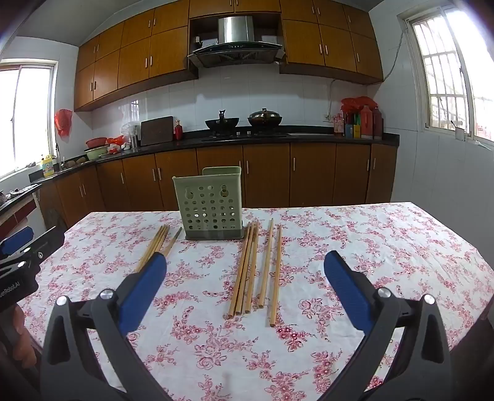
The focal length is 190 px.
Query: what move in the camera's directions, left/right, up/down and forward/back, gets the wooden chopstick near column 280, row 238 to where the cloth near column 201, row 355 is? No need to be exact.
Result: Left by 123 mm / down by 101 mm / back by 226 mm
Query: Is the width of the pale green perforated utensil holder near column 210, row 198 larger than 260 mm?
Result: No
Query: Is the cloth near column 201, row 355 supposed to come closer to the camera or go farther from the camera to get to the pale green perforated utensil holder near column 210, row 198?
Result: Farther
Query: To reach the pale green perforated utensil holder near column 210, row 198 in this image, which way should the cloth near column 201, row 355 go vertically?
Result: Up
